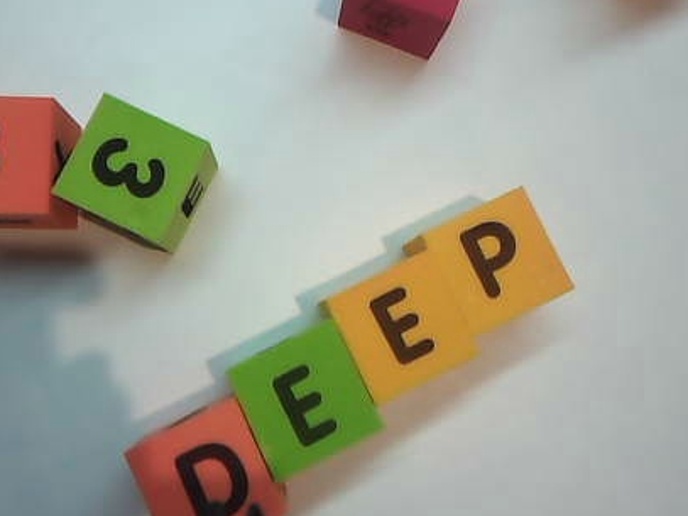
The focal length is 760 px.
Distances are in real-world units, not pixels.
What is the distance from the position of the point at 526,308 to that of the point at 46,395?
0.224 meters

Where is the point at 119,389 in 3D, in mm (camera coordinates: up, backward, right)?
(-63, -363, -107)

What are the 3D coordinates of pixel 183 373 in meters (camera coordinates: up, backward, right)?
(-0.055, -0.367, -0.077)

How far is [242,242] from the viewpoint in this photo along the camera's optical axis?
37.5cm

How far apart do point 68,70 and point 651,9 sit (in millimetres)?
301

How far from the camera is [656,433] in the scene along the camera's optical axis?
0.385 metres

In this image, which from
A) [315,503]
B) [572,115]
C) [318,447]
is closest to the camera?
[318,447]

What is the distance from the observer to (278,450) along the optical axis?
1.046 ft

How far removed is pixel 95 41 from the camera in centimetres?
37.6

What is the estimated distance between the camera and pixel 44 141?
0.320 metres

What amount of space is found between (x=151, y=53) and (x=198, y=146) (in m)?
0.083

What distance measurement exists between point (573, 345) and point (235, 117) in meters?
0.201

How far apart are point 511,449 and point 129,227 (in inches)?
8.19

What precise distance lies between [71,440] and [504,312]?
208 millimetres

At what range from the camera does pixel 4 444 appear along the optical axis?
356 mm

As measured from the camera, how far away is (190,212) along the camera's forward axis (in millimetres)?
358

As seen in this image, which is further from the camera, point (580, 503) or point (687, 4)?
point (687, 4)

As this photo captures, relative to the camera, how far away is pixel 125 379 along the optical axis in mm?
364

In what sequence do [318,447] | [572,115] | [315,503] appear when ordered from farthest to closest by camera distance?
1. [572,115]
2. [315,503]
3. [318,447]

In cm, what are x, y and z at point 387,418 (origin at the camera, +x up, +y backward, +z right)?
(-7.7, -37.4, 2.1)

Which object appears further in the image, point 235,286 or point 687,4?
point 687,4

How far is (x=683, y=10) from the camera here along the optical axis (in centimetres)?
40.6

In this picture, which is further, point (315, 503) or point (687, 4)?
point (687, 4)
